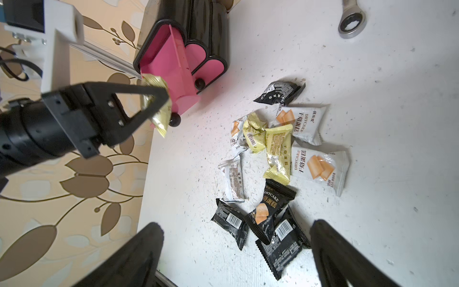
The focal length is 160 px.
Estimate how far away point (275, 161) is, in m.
0.253
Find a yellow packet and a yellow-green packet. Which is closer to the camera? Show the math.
Yellow packet: at (278, 135), depth ≈ 25.8 cm
Yellow-green packet: at (254, 127), depth ≈ 30.1 cm
Compare the depths: 25.8 < 30.1
Answer: yellow packet
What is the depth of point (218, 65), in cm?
41.4
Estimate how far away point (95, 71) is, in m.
0.684
